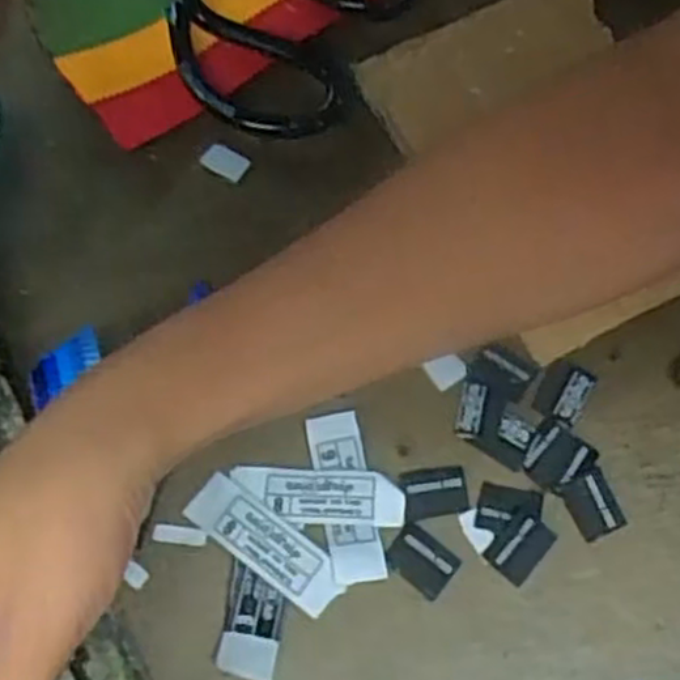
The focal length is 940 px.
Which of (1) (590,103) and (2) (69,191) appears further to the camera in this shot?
(2) (69,191)

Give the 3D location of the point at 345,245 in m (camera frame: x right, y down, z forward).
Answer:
(0.002, -0.030, 0.299)

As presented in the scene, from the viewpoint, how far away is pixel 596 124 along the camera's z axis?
0.294 m

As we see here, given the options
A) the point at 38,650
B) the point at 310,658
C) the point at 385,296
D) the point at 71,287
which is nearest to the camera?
the point at 38,650

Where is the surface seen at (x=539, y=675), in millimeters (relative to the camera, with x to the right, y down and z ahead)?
(71, 119, 339)

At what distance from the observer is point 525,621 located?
1.135 feet

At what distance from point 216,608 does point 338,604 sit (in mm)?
43

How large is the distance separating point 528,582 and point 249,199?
0.197 meters

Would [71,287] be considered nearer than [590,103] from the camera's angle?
No

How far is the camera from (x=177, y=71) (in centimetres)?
42.7

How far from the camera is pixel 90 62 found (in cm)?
41.7

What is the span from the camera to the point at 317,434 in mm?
363

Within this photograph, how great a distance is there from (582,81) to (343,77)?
0.485 ft

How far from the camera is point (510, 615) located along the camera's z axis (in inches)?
13.66

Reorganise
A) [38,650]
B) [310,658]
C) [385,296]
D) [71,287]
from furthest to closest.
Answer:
[71,287], [310,658], [385,296], [38,650]

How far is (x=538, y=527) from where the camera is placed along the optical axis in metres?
0.354

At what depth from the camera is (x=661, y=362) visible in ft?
1.261

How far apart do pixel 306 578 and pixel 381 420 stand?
0.219ft

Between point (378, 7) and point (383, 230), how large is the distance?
0.630ft

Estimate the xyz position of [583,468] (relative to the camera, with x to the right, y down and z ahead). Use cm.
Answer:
(9.5, 5.0, 36.3)

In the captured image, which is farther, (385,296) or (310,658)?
(310,658)

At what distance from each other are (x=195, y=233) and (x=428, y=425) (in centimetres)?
13.0

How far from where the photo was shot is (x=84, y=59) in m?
0.416
